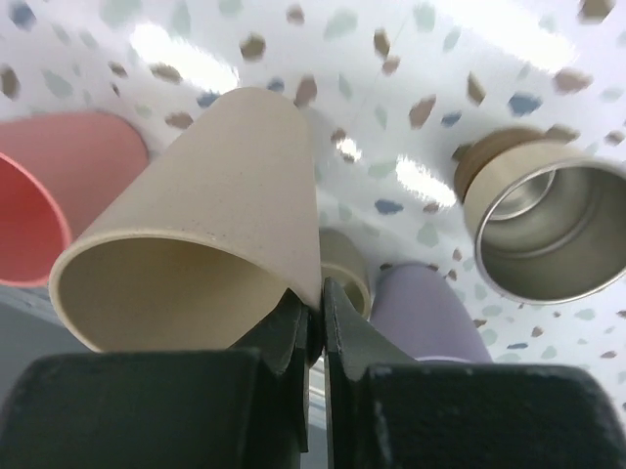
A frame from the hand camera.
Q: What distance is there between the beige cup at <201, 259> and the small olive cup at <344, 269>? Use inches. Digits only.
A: 3.6
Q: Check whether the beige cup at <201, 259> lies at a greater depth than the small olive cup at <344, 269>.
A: no
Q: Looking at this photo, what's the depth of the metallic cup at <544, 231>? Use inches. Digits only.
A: 9.3
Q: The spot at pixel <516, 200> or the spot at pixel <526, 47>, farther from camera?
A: spot at pixel <516, 200>
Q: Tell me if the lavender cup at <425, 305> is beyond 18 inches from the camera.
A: no
